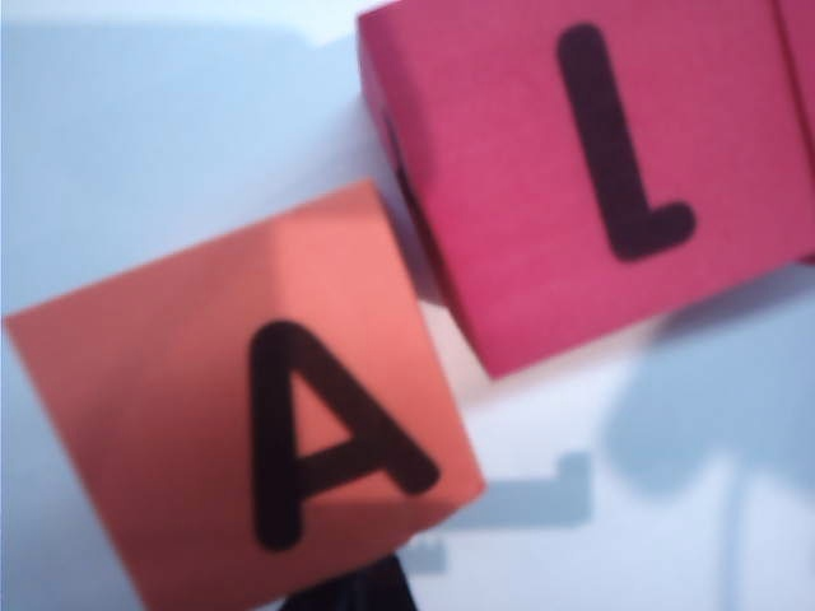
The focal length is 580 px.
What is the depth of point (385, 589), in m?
0.078
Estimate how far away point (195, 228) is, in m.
0.126
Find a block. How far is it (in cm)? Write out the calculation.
Location: (245, 393)
Endpoints: (83, 480), (430, 347)
Span in pixels = √((430 - 83)² + (480 - 347)²) = 372 px
Actual span ≈ 4.8 cm
Depth = focal length · actual span / span in pixels = 580 · 4.8 / 372 = 7.5 cm
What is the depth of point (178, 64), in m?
0.120
